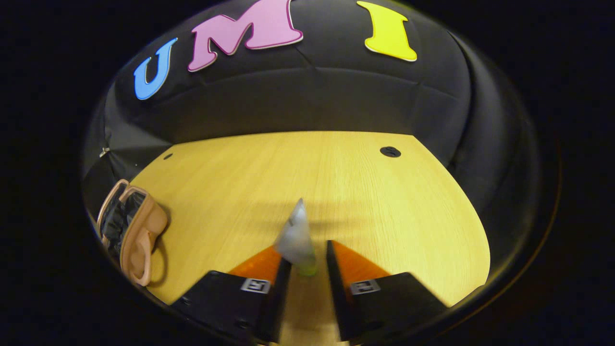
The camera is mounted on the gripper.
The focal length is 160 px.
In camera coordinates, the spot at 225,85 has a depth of 13 inches.
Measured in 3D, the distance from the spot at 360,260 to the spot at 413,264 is 5 inches.
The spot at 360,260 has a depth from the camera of 4 inches.
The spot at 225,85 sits 13 inches from the camera.
